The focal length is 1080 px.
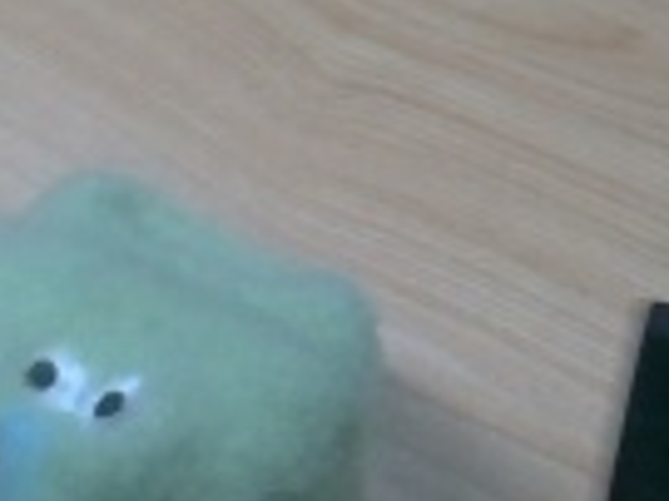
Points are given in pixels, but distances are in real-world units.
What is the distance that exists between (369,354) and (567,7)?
0.448 ft

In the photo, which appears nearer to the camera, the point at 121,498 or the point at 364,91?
the point at 121,498

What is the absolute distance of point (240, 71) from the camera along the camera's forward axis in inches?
9.66

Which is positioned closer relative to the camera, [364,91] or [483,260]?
[483,260]

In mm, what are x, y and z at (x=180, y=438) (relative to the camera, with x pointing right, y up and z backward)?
(-20, -24, -136)

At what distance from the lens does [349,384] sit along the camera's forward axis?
14.9 cm

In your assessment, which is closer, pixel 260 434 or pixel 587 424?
pixel 260 434

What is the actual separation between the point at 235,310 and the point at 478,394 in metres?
0.068

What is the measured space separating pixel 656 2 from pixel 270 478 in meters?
0.173

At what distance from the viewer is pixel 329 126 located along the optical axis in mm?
238

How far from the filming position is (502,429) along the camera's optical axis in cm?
20.1

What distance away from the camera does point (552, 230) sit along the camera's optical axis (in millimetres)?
228

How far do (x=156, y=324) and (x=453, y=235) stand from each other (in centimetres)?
9.4

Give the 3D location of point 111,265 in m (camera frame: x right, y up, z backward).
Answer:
(-0.032, -0.002, -0.153)

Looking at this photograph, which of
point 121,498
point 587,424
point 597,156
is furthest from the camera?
point 597,156

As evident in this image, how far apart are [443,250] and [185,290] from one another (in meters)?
0.082

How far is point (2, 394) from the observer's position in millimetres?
138

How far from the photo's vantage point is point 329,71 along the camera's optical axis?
24.8 cm

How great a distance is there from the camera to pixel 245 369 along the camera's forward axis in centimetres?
14.2

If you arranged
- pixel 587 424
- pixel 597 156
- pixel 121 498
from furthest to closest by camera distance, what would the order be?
pixel 597 156 → pixel 587 424 → pixel 121 498

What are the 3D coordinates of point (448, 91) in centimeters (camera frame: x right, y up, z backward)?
(2.3, 3.4, -24.7)

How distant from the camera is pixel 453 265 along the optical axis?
0.725ft
